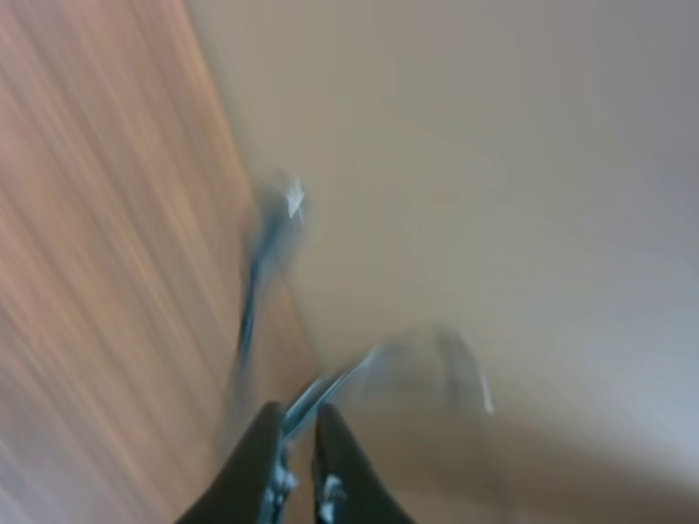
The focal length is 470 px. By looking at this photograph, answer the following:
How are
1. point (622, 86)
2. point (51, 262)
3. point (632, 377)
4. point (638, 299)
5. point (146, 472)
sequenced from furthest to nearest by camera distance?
point (632, 377) → point (638, 299) → point (622, 86) → point (146, 472) → point (51, 262)

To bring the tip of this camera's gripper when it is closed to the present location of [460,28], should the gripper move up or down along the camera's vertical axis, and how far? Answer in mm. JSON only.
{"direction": "up", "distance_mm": 287}

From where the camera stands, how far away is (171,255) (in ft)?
1.717

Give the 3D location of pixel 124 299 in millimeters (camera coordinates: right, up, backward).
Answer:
(-227, -37, -455)

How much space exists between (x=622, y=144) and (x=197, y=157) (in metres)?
0.491

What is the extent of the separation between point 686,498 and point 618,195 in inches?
22.98

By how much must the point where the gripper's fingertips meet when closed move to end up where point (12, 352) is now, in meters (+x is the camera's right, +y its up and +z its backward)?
(-0.255, -0.038, -0.251)

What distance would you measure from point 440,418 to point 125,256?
64.0 cm

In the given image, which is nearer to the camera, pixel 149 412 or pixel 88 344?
pixel 88 344

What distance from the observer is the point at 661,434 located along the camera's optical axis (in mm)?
764

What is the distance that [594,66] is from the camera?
511 millimetres

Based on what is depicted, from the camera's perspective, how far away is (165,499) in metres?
0.496

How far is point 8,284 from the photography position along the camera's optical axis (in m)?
0.344

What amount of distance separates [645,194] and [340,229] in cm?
37.9

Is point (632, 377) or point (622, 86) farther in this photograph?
point (632, 377)

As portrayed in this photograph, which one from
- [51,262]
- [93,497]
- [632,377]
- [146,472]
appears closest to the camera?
[51,262]

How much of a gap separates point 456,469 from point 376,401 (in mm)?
224

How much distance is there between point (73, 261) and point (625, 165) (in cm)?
58.8

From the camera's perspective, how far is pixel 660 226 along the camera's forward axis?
58.6 centimetres

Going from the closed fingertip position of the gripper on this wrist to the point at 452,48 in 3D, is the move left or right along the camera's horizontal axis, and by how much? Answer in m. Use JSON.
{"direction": "right", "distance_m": 0.122}

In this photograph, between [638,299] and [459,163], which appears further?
[638,299]

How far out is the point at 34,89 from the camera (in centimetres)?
37.2

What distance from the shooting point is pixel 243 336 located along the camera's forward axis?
0.656m

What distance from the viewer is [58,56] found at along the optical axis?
0.396 m

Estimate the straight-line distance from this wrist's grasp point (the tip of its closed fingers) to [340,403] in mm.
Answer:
863

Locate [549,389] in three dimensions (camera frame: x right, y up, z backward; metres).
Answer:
(0.313, -0.201, -0.772)

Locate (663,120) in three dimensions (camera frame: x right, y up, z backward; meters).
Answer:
(0.327, 0.149, -0.523)
